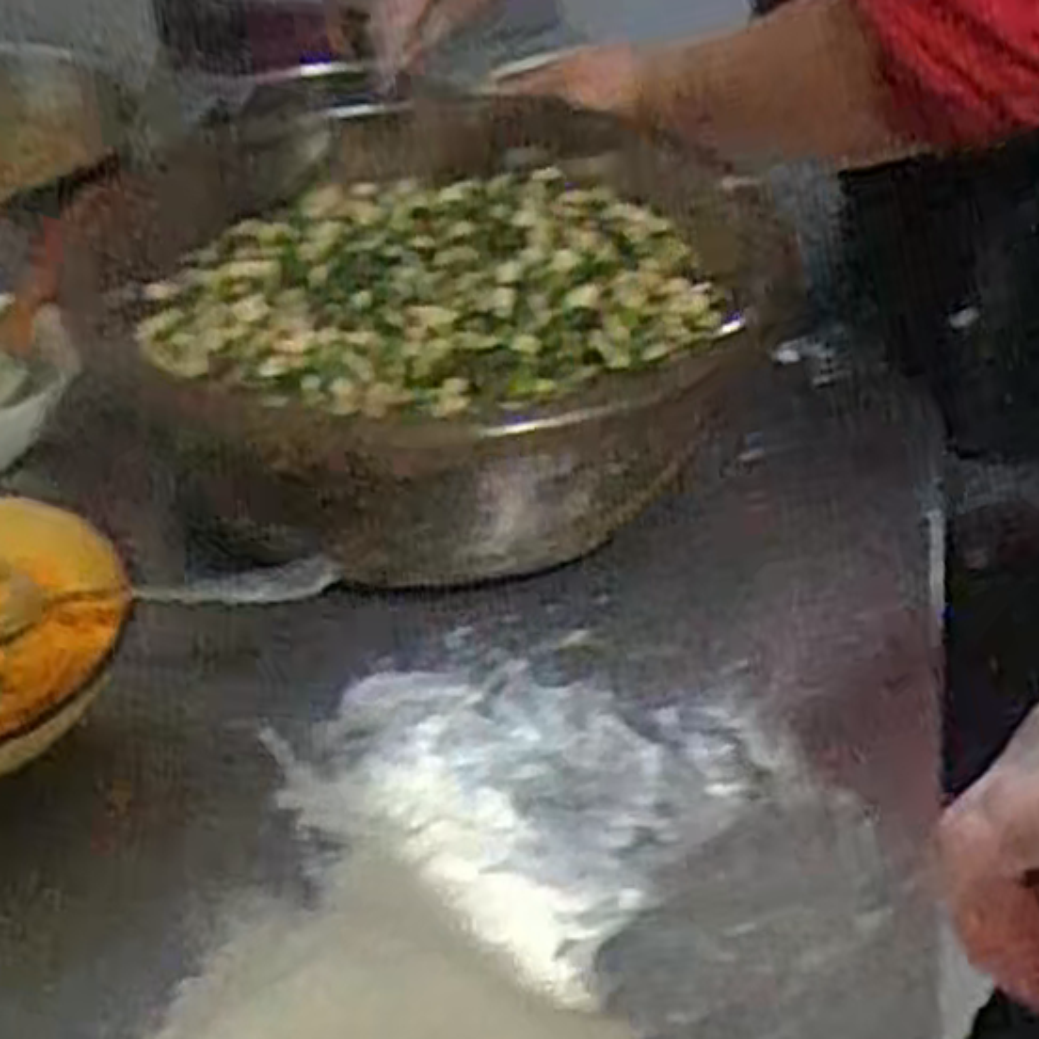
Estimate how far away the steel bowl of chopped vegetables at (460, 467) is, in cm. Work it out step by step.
Opposite edges: (71, 337), (797, 262)
Real size ≈ 39.5 cm
Apparent size = √((797 − 71)² + (337 − 262)²) = 730 px
Focal length ≈ 1440 px
Distance = focal length × real size ÷ apparent size = 1440 × 39.5 ÷ 730 = 77.9 cm
